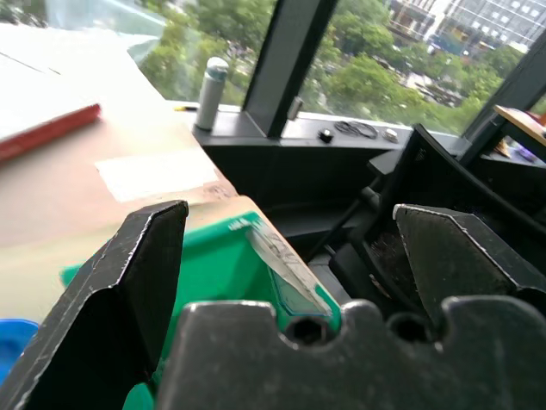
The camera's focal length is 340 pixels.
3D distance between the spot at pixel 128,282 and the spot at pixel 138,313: 7 mm.
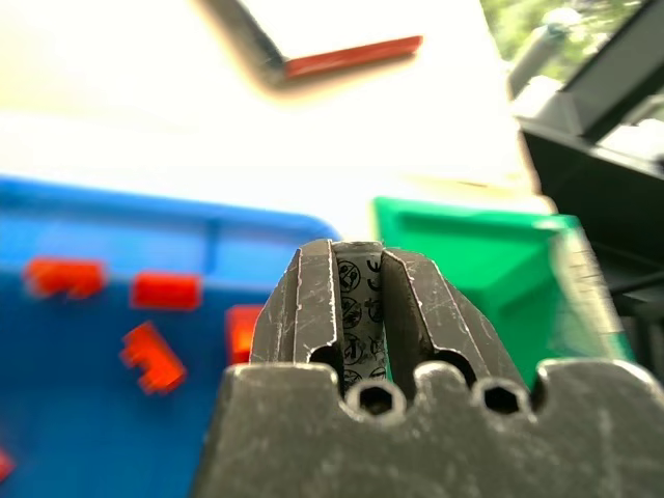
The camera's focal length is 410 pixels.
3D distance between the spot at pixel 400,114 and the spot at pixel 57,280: 331 mm.
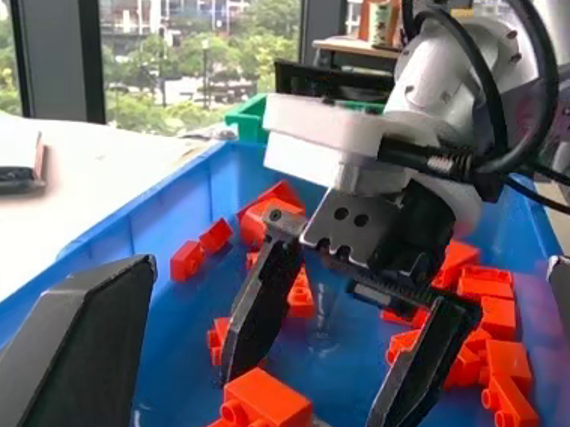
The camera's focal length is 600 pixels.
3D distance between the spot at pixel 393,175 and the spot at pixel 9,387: 187 mm.
